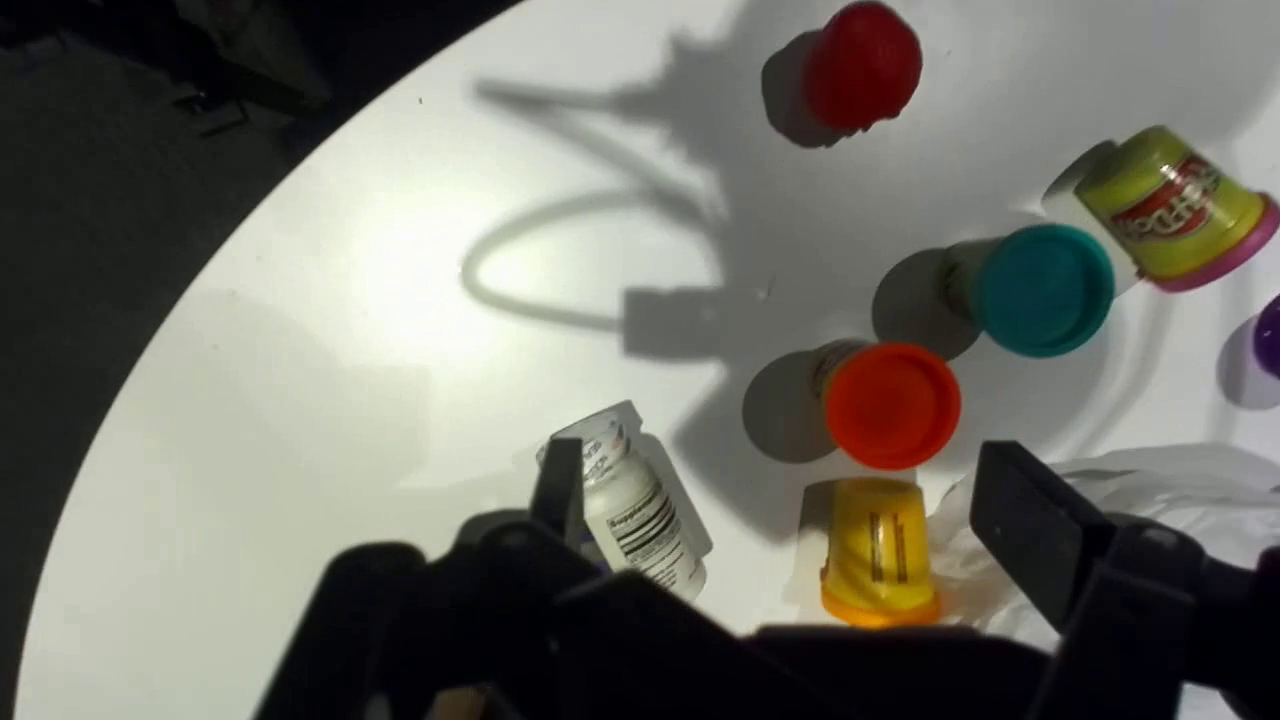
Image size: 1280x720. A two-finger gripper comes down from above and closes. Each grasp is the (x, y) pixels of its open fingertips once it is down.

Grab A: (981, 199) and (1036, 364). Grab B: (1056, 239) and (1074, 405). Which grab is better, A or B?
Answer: A

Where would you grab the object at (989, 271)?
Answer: [[986, 370], [1035, 199]]

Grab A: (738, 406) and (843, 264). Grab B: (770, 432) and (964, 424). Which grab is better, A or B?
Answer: B

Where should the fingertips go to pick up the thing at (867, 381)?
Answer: [[818, 459], [922, 320]]

